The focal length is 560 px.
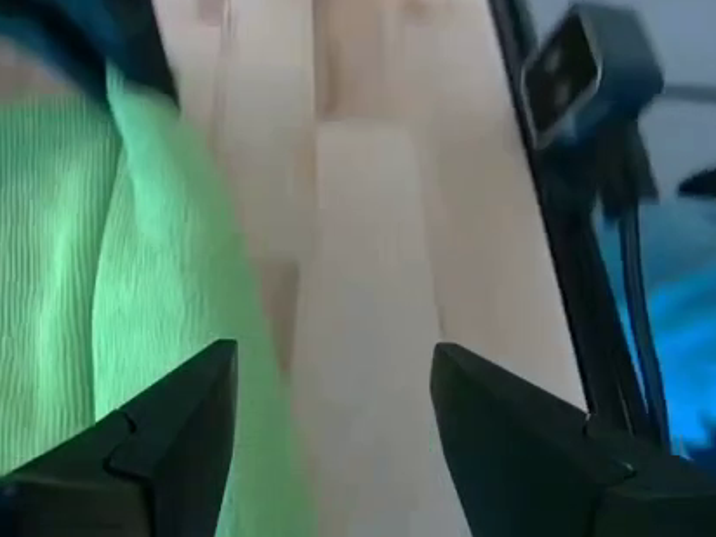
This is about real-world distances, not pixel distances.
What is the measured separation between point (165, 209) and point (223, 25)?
0.125m

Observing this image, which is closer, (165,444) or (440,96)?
(165,444)

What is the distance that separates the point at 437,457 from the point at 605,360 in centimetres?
8.0

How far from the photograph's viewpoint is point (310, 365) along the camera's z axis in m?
0.198

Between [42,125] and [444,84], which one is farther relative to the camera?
[444,84]

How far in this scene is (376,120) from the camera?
25.8cm

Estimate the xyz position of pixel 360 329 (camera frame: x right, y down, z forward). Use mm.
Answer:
(0, 22, 209)

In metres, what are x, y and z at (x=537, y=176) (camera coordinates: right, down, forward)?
(0.079, -0.041, 0.260)

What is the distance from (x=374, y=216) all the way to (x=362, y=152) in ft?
0.107

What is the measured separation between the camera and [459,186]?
0.823 feet

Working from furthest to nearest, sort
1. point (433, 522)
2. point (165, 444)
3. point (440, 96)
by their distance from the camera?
1. point (440, 96)
2. point (433, 522)
3. point (165, 444)

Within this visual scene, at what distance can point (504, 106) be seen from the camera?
28.0cm

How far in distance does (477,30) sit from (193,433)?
0.286 meters

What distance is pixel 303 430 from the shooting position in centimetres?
18.7

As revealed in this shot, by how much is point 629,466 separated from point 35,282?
188 mm

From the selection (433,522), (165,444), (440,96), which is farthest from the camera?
(440,96)

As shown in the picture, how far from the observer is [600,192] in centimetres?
25.8

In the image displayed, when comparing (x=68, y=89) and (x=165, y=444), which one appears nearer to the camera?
(x=165, y=444)

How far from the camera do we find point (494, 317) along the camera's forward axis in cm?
22.5

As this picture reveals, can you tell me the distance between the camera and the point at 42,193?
200mm

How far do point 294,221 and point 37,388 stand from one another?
0.110 m

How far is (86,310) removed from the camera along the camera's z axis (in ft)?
0.592

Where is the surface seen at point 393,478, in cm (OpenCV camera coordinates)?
(1.1, 6.9, 18.7)
